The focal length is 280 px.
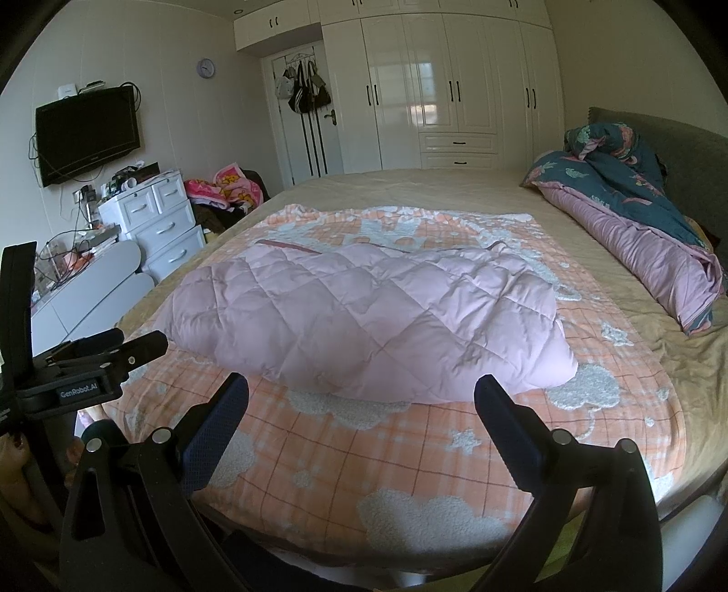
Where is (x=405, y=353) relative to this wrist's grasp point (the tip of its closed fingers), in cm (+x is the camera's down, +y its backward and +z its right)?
(1.8, -15.1, 4.4)

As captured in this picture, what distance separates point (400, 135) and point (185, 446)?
2.884m

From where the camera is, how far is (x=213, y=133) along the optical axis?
2.013 m

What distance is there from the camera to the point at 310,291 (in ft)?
1.172

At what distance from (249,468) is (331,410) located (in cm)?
12.8

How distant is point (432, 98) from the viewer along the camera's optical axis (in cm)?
210.2

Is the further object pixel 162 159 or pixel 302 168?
pixel 302 168

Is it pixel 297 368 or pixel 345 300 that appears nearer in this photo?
pixel 297 368

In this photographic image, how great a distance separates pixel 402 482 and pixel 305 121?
361.2 cm

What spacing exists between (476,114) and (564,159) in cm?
160.3

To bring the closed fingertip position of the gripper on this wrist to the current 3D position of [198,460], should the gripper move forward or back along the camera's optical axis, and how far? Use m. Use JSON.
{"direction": "back", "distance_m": 0.063}

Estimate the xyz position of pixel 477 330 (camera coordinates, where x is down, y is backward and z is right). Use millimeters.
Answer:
(34, -284, 125)

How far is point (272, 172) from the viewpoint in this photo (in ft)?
10.344

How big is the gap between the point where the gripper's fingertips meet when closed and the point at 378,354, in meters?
0.159

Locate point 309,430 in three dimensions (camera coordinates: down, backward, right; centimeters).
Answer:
(15.6, -30.4, -6.3)

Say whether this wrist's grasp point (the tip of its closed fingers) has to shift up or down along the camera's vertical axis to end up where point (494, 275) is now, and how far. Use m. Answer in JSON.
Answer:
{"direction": "up", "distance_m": 0.068}

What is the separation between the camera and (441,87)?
201.2 centimetres

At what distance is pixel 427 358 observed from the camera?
0.273 meters

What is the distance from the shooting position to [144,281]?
1154 mm

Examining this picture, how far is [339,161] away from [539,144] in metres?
2.312

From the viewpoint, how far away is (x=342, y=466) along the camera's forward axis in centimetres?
26.2

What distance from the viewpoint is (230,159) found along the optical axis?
2340 mm

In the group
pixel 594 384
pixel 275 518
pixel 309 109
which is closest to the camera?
pixel 275 518

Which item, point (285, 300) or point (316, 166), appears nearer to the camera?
point (285, 300)

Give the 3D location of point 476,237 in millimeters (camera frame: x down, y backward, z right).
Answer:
(-167, -692, 306)

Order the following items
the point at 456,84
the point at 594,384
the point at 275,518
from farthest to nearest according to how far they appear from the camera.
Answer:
the point at 456,84, the point at 594,384, the point at 275,518

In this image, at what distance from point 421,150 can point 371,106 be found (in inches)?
26.41
